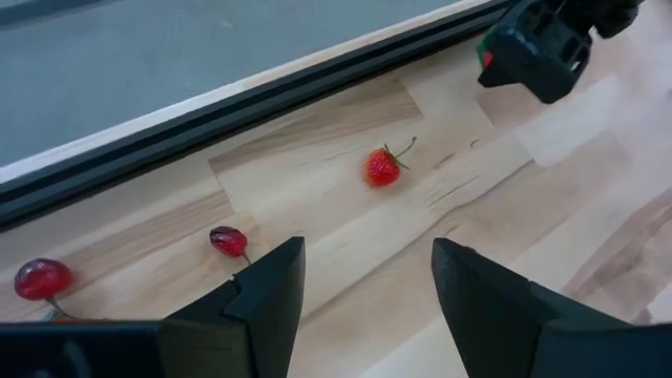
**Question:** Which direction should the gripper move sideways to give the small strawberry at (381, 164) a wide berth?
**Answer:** left

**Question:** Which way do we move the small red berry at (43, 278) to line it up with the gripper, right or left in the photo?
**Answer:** right

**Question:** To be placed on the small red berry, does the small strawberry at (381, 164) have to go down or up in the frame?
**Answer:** down

